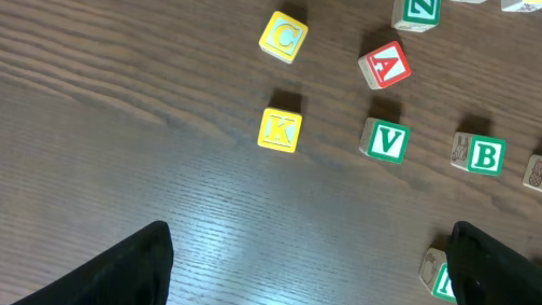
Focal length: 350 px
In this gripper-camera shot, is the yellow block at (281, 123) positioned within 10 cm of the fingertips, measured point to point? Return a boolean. false
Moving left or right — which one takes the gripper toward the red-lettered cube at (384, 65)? right
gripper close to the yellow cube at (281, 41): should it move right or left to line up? left
